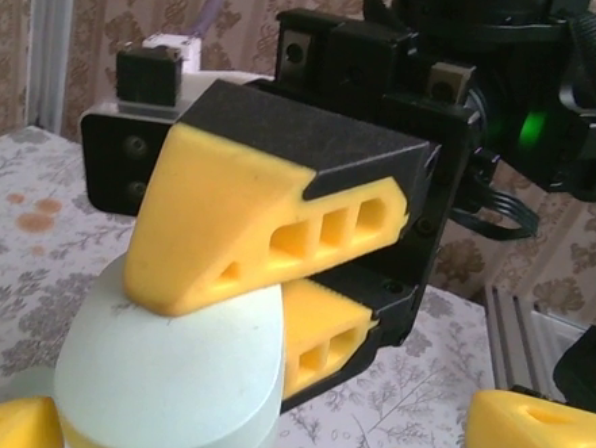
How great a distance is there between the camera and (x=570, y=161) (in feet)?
0.729

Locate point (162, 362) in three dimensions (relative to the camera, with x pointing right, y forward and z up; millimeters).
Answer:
(-23, 86, -23)

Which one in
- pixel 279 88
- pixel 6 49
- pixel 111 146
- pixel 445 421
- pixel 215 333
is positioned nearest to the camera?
pixel 215 333

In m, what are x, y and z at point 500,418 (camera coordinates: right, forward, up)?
(0.031, 0.084, -0.030)

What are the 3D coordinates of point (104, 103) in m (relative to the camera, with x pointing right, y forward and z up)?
(-0.069, 0.182, 0.043)

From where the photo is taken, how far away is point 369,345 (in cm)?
15.1

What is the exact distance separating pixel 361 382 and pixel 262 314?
0.444 m

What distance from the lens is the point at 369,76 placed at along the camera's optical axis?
14.3cm

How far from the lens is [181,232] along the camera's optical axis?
99mm

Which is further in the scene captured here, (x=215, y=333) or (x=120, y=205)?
(x=120, y=205)

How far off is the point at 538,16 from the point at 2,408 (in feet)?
0.672

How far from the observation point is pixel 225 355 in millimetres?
89

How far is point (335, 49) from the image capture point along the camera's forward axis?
5.74 inches

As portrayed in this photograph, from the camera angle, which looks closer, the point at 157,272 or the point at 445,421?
the point at 157,272

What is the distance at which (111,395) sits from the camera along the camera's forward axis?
8.1 centimetres

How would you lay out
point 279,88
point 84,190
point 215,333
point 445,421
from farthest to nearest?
point 84,190 → point 445,421 → point 279,88 → point 215,333

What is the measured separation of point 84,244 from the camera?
0.563 metres

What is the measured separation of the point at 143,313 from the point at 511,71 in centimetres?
19.1

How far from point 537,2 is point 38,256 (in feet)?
1.624

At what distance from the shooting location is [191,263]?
0.096m

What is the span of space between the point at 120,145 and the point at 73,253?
1.338 ft

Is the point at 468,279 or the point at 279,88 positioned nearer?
the point at 279,88

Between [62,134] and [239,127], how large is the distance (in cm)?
83.2
